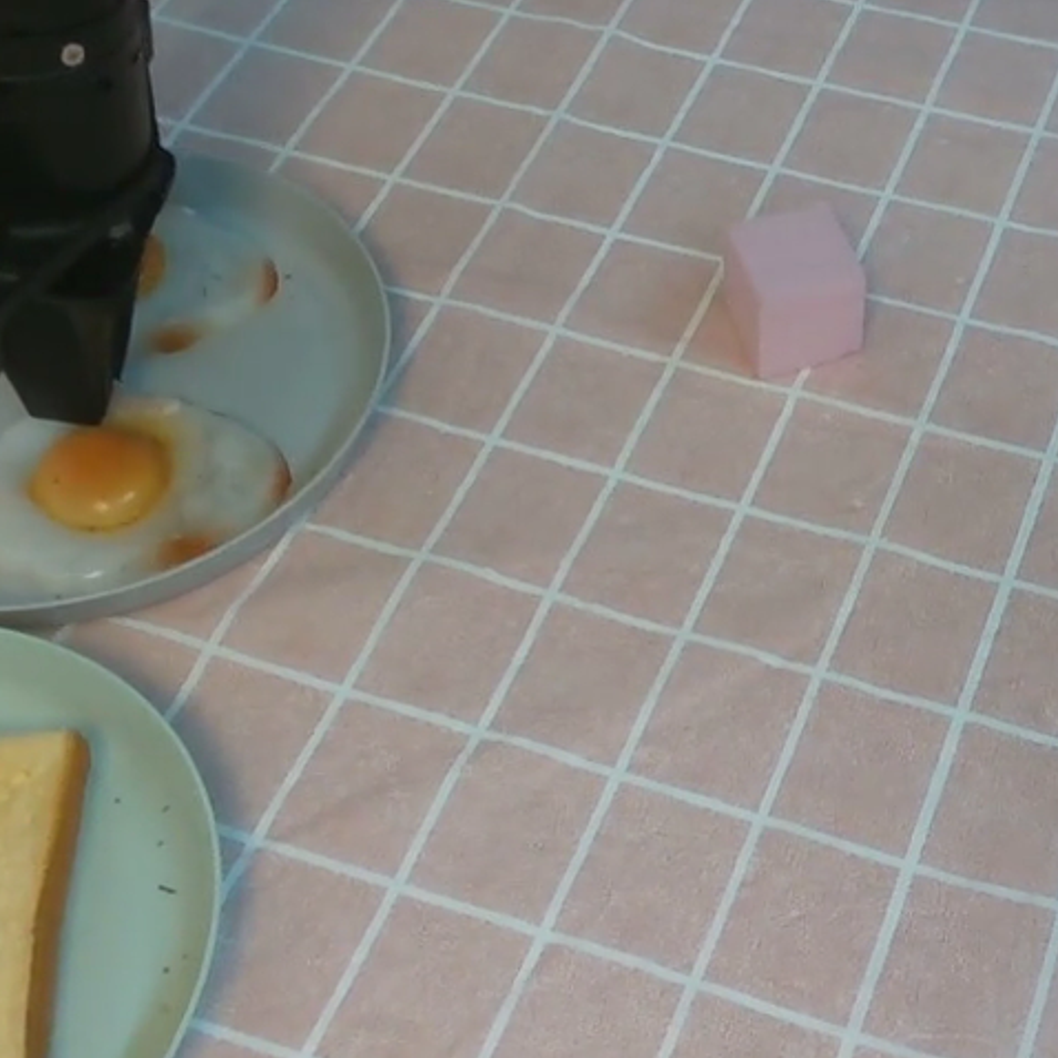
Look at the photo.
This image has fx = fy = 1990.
Operator: If a scanner read this picture from top to bottom, which of the pink cube at pixel column 795, row 284 or the egg at pixel column 107, row 499 would get scanned first?
(a) the pink cube
(b) the egg
Robot: a
Operator: For a narrow frame that holds only half the photo, left or right, which half should go in so the pink cube at pixel column 795, row 284 is excluded?
(a) left
(b) right
Robot: a
Operator: If you stood behind the camera looking the way it points, which hand would be on the side of the egg at pixel column 107, row 499: right or left?
(a) right
(b) left
Robot: b
